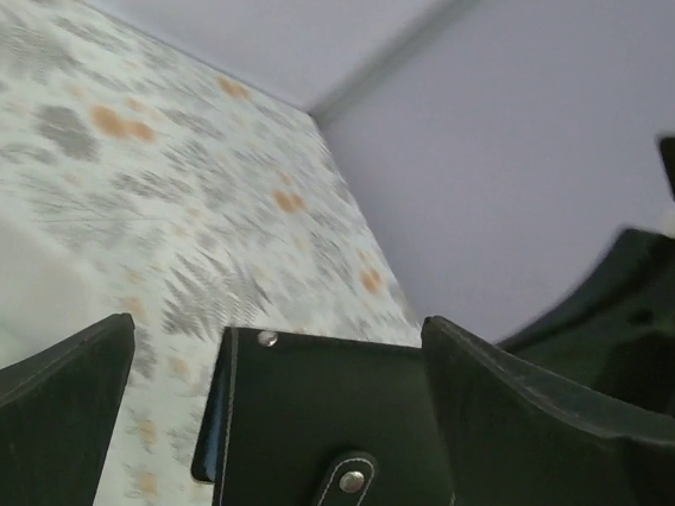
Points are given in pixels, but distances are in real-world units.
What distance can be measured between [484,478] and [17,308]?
0.295 meters

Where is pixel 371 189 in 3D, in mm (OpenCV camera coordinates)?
(60, -116, 953)

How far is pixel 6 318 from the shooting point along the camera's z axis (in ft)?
0.966

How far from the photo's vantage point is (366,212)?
37.46 inches

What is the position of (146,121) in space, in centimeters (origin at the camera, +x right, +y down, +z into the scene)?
(-20.3, -13.9, 52.5)

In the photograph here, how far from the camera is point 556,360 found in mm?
212

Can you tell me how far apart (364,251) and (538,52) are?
16.30 inches

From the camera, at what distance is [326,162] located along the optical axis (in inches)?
35.17

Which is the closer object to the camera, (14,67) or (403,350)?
(403,350)

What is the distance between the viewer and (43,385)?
88 millimetres

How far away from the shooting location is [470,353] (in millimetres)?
114

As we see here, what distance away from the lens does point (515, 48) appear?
852mm

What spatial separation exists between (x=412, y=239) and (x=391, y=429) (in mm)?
724

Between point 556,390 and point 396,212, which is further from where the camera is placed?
point 396,212

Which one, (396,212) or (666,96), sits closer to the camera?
(666,96)

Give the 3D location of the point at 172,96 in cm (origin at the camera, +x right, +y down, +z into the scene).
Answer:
(-19.8, -18.8, 59.7)

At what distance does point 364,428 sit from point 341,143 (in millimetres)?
836

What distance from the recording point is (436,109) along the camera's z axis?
35.68 inches

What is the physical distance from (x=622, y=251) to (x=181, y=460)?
297 millimetres

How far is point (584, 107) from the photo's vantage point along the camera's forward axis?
80.1 cm

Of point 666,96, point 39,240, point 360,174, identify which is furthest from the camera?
point 360,174

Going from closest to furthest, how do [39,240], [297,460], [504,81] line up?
[297,460], [39,240], [504,81]

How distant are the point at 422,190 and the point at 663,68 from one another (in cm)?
37.3
